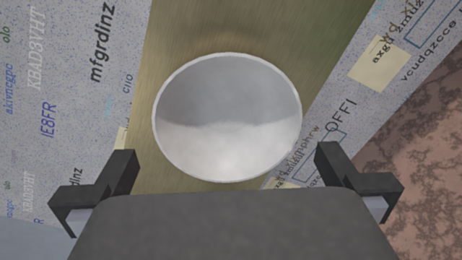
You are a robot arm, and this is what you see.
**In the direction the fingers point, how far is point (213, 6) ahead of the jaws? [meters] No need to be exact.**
0.14 m

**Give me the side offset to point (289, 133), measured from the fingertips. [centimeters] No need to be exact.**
7 cm right

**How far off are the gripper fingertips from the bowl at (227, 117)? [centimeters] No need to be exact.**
15 cm

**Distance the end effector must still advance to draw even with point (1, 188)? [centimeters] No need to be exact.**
13 cm

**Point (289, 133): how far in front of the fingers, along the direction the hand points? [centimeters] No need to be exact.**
10 cm

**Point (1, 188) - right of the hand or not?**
no

